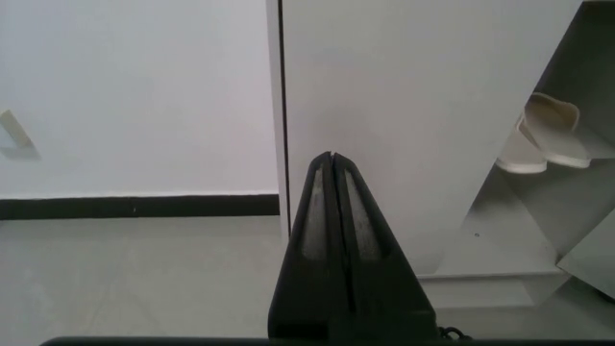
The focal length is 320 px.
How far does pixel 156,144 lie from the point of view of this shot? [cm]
75.4 centimeters
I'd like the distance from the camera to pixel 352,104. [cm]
34.1 centimeters
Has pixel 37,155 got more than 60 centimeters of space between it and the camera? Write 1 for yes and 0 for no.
1
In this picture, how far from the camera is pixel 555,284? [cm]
65.4 centimeters
